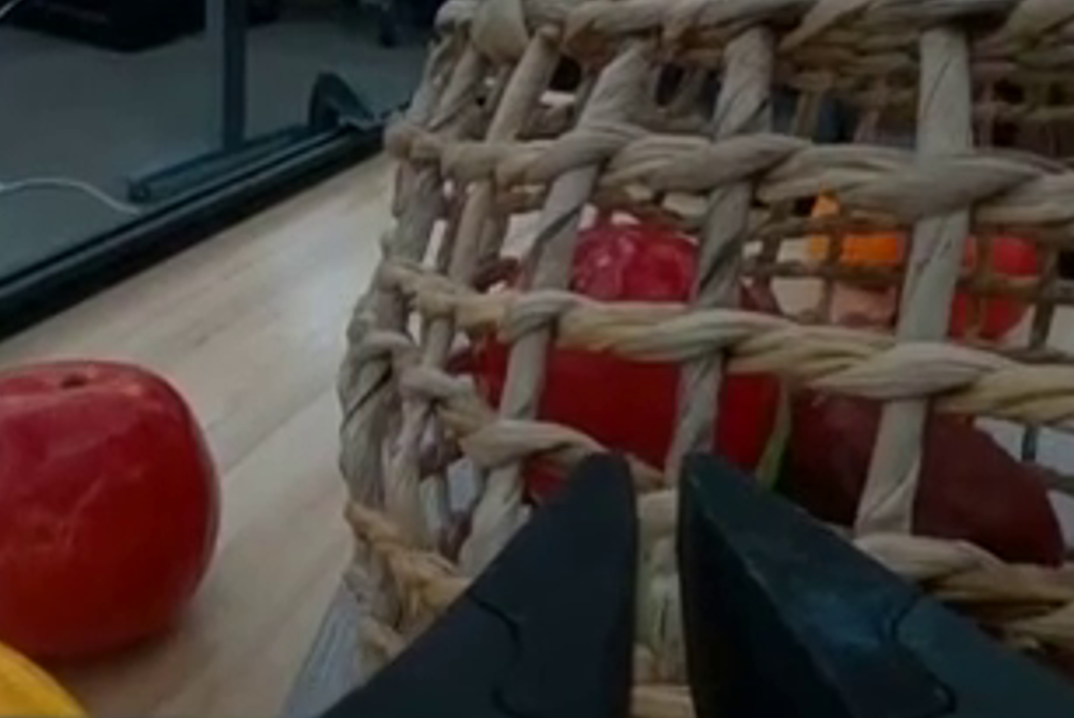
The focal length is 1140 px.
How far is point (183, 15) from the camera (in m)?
3.880
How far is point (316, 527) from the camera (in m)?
0.396
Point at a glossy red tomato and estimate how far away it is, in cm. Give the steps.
Location: (64, 499)
Edge pixels: (68, 362), (68, 656)
Span in pixels = 656 − 362 = 294 px
Real span ≈ 8.0 cm
Depth = focal length × real span ÷ span in pixels = 1140 × 8.0 ÷ 294 = 31.0 cm
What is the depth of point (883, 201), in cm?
11.2
